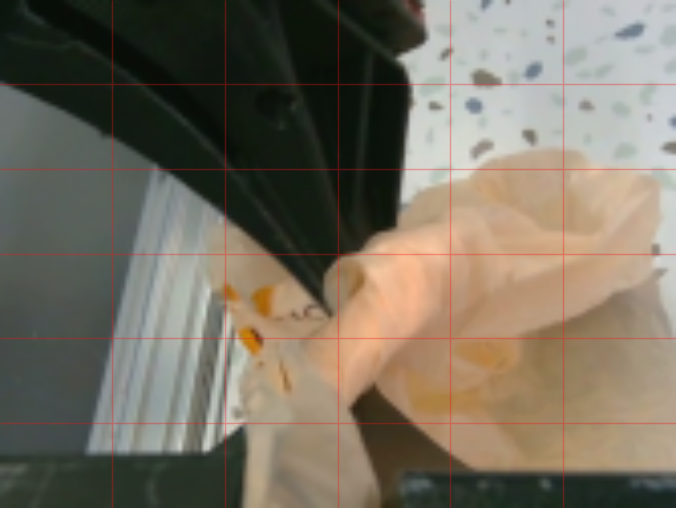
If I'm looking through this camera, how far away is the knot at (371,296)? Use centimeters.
Roughly 12.4 cm

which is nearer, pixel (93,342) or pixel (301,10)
Pixel (301,10)

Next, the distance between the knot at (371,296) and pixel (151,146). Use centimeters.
Roughly 5.9 cm

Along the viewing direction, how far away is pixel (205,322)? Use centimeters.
Roughly 46.1 cm

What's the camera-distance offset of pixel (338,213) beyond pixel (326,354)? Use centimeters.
Roughly 2.6 cm

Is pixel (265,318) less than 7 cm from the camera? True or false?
False

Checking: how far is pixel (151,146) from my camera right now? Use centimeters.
Roughly 12.8 cm

